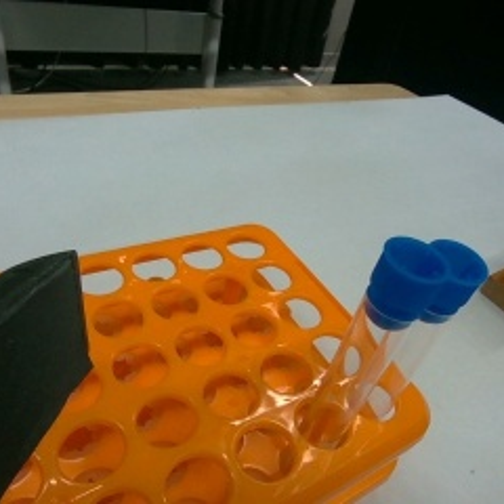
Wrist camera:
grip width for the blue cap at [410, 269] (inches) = 0.6
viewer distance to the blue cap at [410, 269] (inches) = 4.2
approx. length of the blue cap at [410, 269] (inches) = 0.9
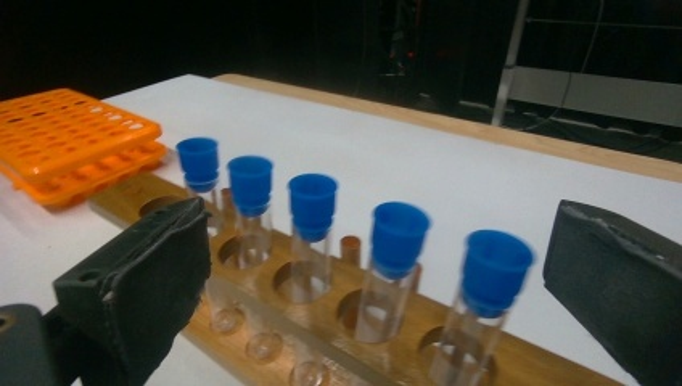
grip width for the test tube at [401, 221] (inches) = 0.5
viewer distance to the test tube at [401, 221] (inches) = 4.1
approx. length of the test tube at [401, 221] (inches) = 1.8
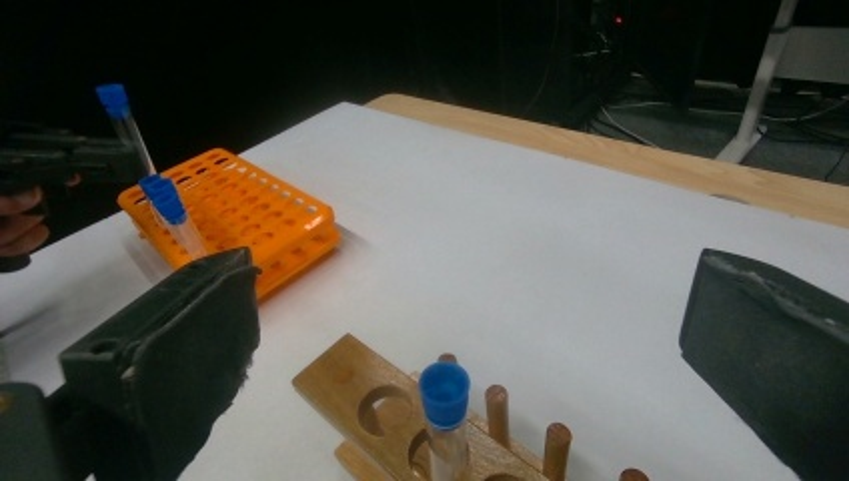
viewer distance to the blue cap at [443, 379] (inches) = 5.6
